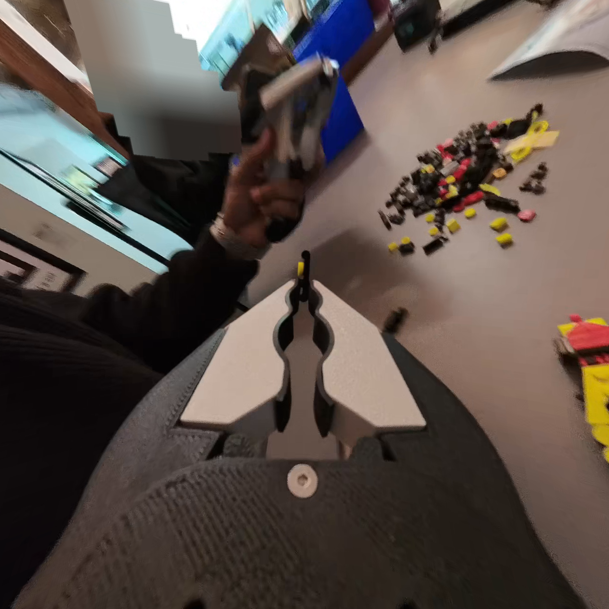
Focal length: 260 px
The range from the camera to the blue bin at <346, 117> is 45.1 cm.
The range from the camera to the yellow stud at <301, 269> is 15.5 cm.
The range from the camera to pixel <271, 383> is 7.4 cm.
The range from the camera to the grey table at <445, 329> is 18.9 cm.
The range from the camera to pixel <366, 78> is 59.6 cm.
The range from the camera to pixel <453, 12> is 40.7 cm.
